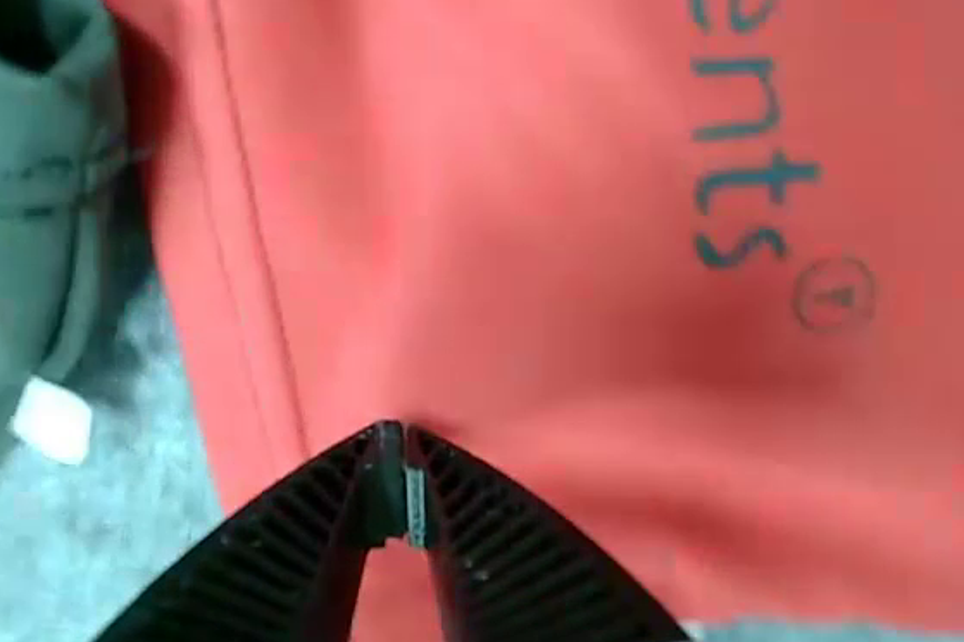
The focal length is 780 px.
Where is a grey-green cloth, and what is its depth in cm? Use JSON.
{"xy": [7, 171], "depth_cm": 8.9}
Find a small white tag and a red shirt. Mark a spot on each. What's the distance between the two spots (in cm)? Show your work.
Small white tag: pixel (50, 420), depth: about 12.8 cm
Red shirt: pixel (559, 171), depth: about 11.0 cm
Gap across the image: about 8.8 cm
Depth gap = 12.8 - 11.0 = 1.8 cm
Straight-line distance = sqrt(gap across the image^2 + depth gap^2) = sqrt(8.8^2 + 1.8^2) = 9.0 cm
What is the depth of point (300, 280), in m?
0.118
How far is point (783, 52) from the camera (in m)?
0.104
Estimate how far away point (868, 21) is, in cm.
10.2
